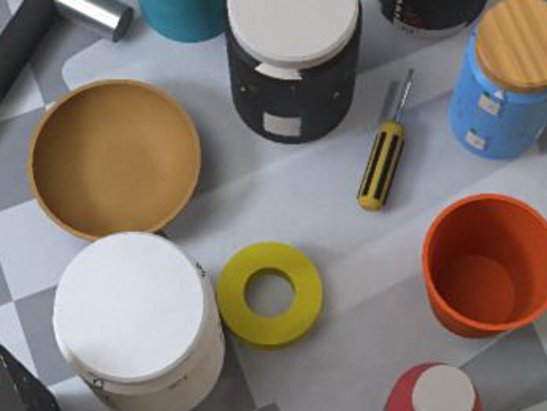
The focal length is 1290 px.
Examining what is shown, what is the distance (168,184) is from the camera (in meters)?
0.831

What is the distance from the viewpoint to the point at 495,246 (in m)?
0.800

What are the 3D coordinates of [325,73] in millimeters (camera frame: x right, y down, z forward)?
(30, -75, 740)

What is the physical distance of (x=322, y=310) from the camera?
81.2 cm

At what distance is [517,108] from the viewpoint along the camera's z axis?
0.750 metres

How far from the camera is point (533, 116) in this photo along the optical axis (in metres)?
0.766

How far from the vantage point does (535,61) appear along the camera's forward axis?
72.8 cm

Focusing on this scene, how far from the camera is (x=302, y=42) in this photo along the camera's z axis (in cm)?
72.1

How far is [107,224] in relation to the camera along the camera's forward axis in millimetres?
822

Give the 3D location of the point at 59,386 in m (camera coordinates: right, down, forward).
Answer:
(-0.132, 0.111, 0.800)

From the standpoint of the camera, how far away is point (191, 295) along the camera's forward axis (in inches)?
27.05

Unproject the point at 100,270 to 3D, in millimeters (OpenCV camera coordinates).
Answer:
(-92, 35, 692)
